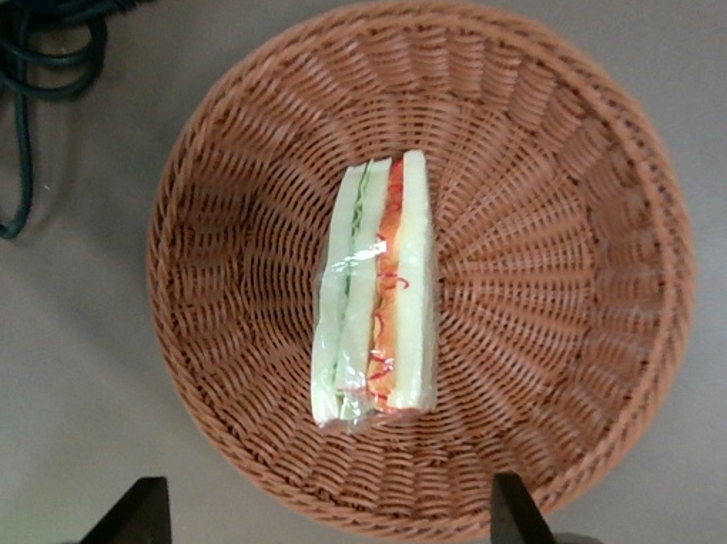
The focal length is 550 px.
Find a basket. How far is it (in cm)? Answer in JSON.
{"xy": [582, 235], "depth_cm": 31.3}
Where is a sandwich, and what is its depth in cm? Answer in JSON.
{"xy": [375, 294], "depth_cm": 25.4}
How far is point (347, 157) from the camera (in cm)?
32.3
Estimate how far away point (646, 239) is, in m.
0.28
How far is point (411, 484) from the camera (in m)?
0.34
